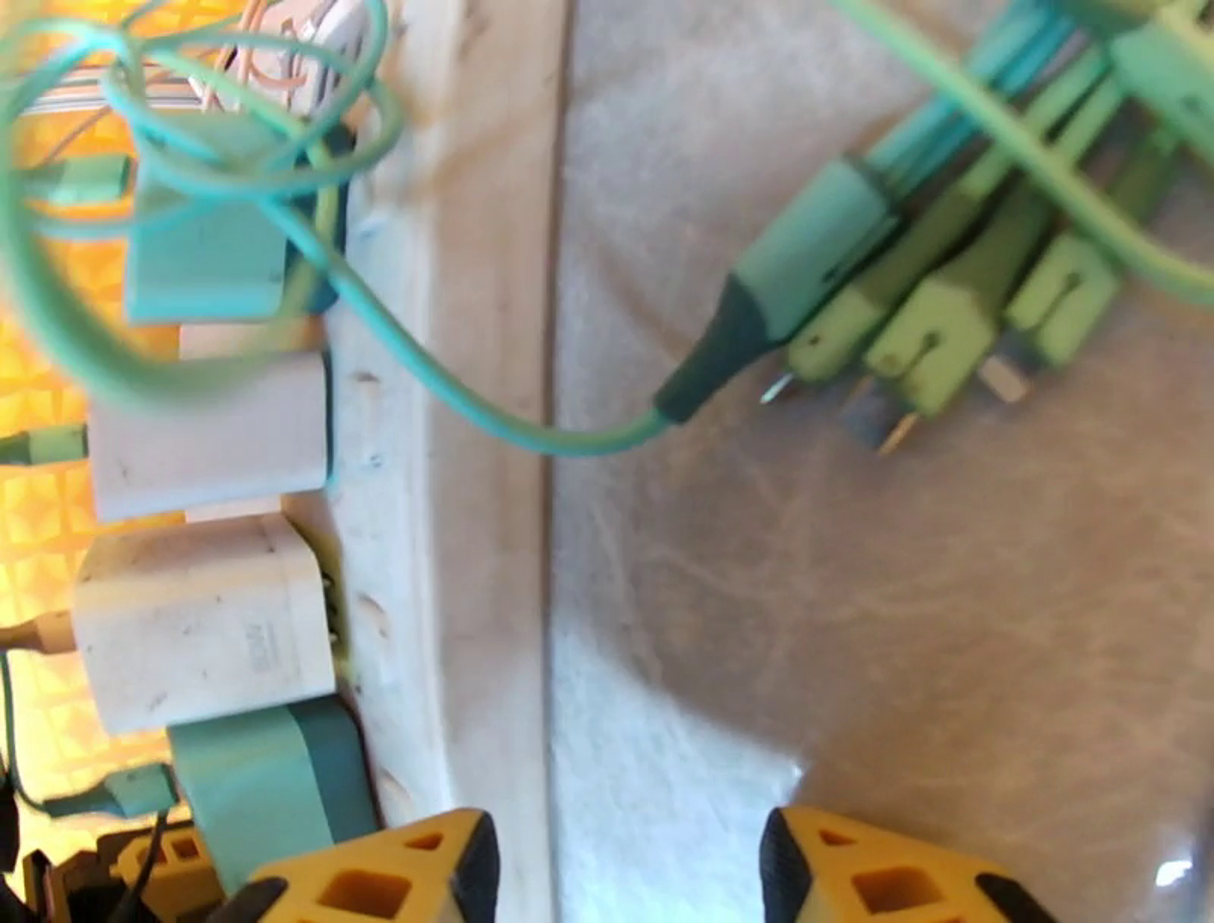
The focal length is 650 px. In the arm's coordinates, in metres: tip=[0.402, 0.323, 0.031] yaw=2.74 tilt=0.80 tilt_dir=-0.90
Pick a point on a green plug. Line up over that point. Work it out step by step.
Green plug: at (273, 788)
Spot straight below the gripper: (711, 769)
Gap right in the picture ≈ -0.077 m
Gap up in the picture ≈ -0.019 m
Picture right, in the arm's axes = (cos(yaw), sin(yaw)) = (cos(2.74), sin(2.74)) = (-0.920, 0.391)
Picture up, in the arm's axes = (-sin(yaw), cos(yaw)) = (-0.391, -0.920)
Move = gap right × picture right + gap up × picture up = -0.077 × (-0.920, 0.391) + (-0.019) × (-0.391, -0.920) = (0.078, -0.013) m
Goal = tip + move = (0.402, 0.323) + (0.078, -0.013) = (0.480, 0.310) m
Distance to move = √(0.078² + (-0.013)²) = 0.079 m
Lined up before moving (within 0.02 m)? 0.079 ≥ 0.02, so no
